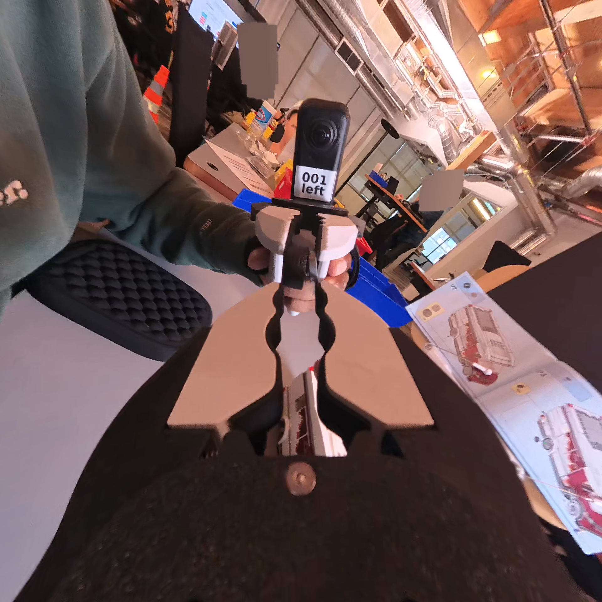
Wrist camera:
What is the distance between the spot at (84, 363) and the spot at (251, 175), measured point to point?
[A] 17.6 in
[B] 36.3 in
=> B
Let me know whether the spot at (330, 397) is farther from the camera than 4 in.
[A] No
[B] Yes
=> A
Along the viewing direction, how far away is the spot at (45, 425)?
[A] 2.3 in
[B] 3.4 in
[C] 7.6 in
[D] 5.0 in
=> C
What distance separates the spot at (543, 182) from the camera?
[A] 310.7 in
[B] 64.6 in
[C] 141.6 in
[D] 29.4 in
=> C
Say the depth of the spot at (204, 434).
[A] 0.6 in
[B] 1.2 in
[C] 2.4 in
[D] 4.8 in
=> C
